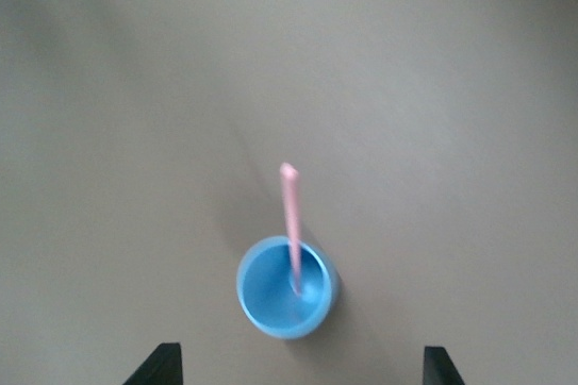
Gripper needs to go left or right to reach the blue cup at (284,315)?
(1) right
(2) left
2

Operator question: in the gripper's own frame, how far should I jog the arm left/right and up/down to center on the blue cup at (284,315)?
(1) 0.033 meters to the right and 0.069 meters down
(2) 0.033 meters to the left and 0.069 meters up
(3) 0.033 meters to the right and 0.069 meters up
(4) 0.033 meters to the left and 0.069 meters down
4

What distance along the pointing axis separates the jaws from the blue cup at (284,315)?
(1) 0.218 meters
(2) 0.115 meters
1

